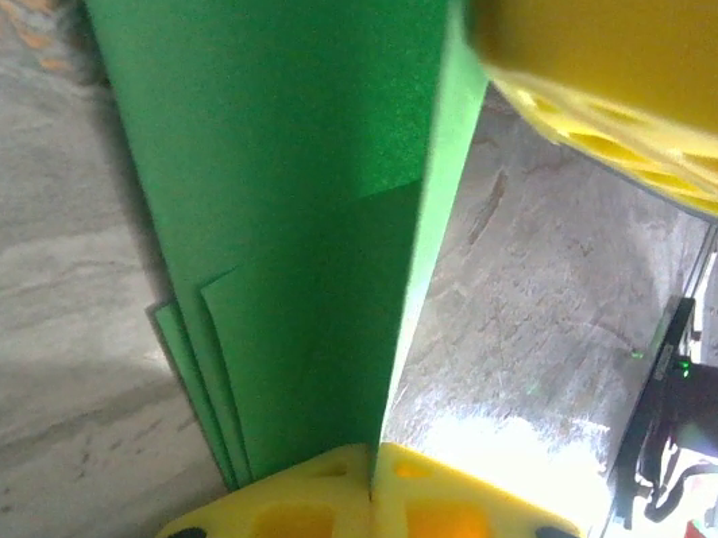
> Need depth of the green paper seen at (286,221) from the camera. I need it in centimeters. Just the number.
7
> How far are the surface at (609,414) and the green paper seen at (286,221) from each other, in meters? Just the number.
0.26
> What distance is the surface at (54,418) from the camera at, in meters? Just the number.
0.06
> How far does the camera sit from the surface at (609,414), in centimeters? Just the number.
27
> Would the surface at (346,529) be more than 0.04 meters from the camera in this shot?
Yes
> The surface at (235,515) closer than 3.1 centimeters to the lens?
No
